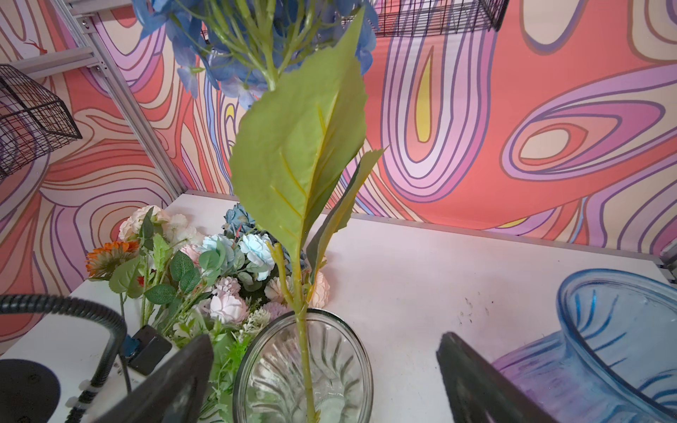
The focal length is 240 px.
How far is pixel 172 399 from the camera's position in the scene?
0.223 feet

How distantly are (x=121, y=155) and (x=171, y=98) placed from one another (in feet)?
0.699

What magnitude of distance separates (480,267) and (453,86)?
31.3cm

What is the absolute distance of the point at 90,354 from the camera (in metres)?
0.425

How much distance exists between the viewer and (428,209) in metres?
0.551

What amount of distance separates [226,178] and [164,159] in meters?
0.211

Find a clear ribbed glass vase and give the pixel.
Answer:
(278, 370)

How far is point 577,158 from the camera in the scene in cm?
39.6

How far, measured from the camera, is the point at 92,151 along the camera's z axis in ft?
1.945

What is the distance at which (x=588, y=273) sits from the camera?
18.9 centimetres

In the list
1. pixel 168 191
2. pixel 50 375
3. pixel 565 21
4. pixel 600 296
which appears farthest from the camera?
pixel 168 191

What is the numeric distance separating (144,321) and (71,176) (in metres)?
0.402

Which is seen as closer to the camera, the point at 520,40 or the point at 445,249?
the point at 520,40

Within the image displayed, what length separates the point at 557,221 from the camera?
1.524ft

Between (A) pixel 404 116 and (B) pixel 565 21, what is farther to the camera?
(A) pixel 404 116

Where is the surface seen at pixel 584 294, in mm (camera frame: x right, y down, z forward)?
(209, 63, 190)

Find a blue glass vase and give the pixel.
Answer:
[604, 348]

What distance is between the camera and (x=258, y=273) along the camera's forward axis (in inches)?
14.93

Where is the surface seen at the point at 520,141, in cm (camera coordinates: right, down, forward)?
(34.1, -11.3, 41.0)
